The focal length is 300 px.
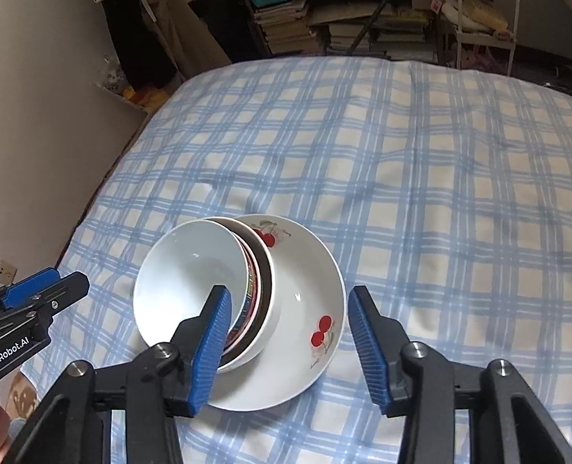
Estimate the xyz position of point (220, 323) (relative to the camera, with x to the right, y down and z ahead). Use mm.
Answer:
(-24, 33, 103)

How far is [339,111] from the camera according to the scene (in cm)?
37.6

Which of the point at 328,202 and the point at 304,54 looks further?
the point at 304,54

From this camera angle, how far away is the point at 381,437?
19.8 centimetres

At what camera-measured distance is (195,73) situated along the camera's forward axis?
41.81 inches

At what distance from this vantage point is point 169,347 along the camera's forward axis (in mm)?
77

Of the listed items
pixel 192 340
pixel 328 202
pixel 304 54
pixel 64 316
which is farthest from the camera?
pixel 304 54

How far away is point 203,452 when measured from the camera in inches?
8.92

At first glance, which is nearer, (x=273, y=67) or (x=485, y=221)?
(x=485, y=221)

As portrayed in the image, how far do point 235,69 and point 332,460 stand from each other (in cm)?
64.4

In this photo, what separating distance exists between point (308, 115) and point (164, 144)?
254 mm

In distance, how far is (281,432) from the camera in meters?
0.22

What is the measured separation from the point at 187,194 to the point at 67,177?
3.241ft

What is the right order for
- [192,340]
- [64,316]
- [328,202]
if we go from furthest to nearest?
[64,316], [328,202], [192,340]

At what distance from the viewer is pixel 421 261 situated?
0.844 feet

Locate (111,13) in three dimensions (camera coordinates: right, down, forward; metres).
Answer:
(-0.626, -0.764, 0.715)

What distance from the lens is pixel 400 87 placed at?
1.237 ft

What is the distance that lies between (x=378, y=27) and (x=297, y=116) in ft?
2.54

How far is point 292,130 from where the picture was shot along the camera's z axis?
0.39m

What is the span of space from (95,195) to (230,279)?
1211 millimetres

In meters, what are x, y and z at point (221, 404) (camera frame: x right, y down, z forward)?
(-0.054, 0.147, 0.220)

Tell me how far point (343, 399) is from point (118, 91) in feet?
4.08

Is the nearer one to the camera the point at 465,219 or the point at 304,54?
the point at 465,219
